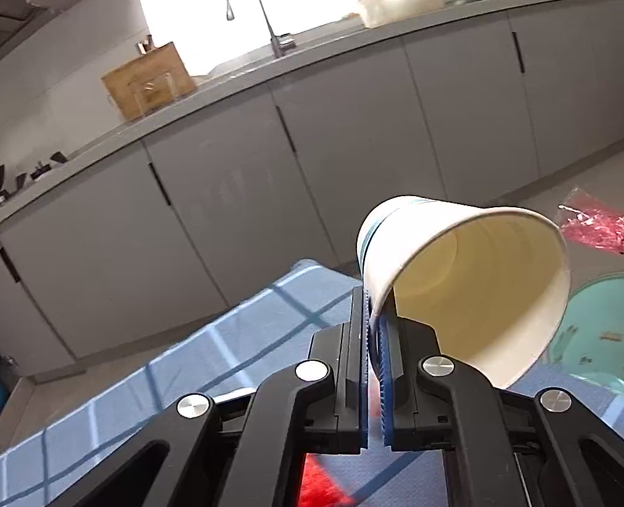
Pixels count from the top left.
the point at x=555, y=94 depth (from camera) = 110 centimetres
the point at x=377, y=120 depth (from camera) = 110 centimetres
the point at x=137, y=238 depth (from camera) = 120 centimetres
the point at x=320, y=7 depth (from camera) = 140 centimetres
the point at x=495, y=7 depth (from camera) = 94 centimetres
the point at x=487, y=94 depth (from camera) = 109 centimetres
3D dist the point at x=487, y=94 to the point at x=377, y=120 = 40 centimetres
